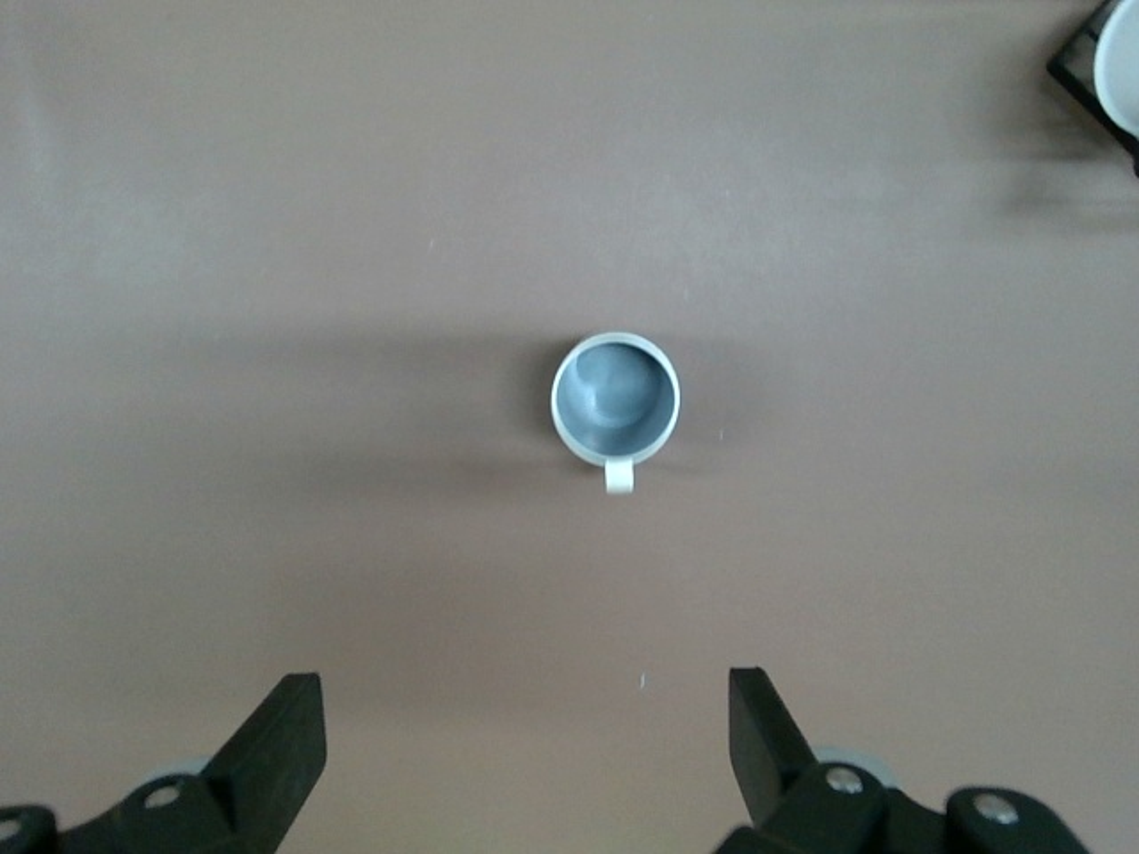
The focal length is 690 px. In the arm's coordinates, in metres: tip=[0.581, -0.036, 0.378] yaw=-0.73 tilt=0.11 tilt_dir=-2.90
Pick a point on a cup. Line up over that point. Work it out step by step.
Cup: at (614, 399)
Where the gripper would land: (583, 414)
Error right in the picture ≈ 0.023 m
Error up in the picture ≈ 0.009 m
Picture right, in the arm's axes = (cos(yaw), sin(yaw)) = (cos(-0.73), sin(-0.73)) = (0.745, -0.667)
Picture up, in the arm's axes = (-sin(yaw), cos(yaw)) = (0.667, 0.745)
Move = error right * picture right + error up * picture up = 0.023 * (0.745, -0.667) + 0.009 * (0.667, 0.745) = (0.023, -0.009) m
Goal = tip + move = (0.581, -0.036) + (0.023, -0.009) = (0.604, -0.045) m
Length of the move = sqrt(0.023^2 + (-0.009)^2) = 0.025 m
Lined up before moving (within 0.02 m)? 0.025 >= 0.02, so no
